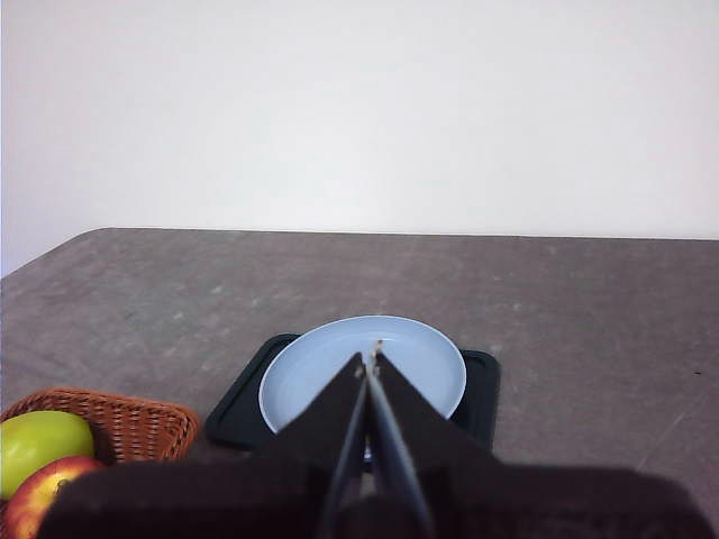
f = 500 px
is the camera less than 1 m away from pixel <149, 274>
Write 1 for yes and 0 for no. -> 1
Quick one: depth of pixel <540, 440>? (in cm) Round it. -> 44 cm or so.
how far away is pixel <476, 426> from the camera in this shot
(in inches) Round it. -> Close to 18 in.
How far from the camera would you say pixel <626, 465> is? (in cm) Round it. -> Depth: 40 cm.
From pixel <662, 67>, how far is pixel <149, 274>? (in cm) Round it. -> Around 78 cm, point to point.
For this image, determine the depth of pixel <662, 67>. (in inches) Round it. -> Around 24 in.
